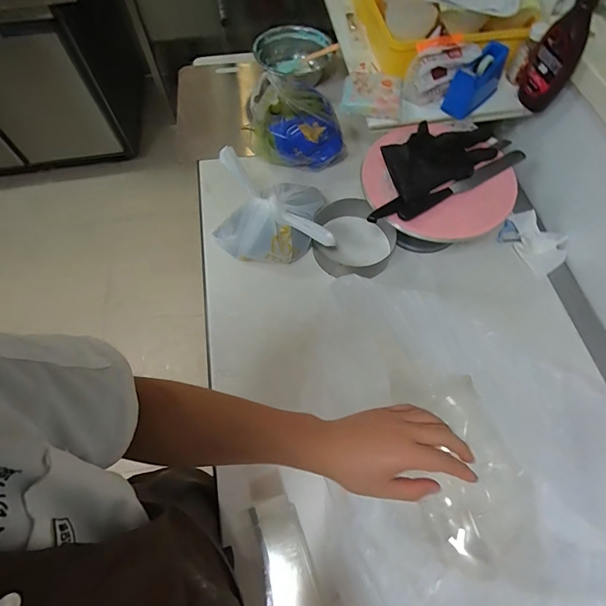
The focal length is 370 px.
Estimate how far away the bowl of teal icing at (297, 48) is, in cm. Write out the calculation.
Edges: (252, 44), (332, 43)
True span across the line of sight ~ 24.0 cm
Apparent span = sqrt((332 - 252)**2 + (44 - 43)**2) = 80 px
Depth = focal length * true span / apparent span = 370 * 24.0 / 80 = 111.0 cm
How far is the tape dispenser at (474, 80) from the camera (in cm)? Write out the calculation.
Edges: (442, 111), (509, 50)
True span across the line of sight ~ 18.8 cm
Apparent span = sqrt((509 - 442)**2 + (111 - 50)**2) = 91 px
Depth = focal length * true span / apparent span = 370 * 18.8 / 91 = 76.4 cm
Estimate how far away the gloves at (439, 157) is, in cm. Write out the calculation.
Edges: (390, 176), (491, 130)
True span across the line of sight ~ 21.6 cm
Apparent span = sqrt((491 - 390)**2 + (176 - 130)**2) = 111 px
Depth = focal length * true span / apparent span = 370 * 21.6 / 111 = 72.0 cm
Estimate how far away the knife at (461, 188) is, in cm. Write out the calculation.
Edges: (399, 217), (524, 153)
True span across the line of sight ~ 26.8 cm
Apparent span = sqrt((524 - 399)**2 + (217 - 153)**2) = 140 px
Depth = focal length * true span / apparent span = 370 * 26.8 / 140 = 70.8 cm
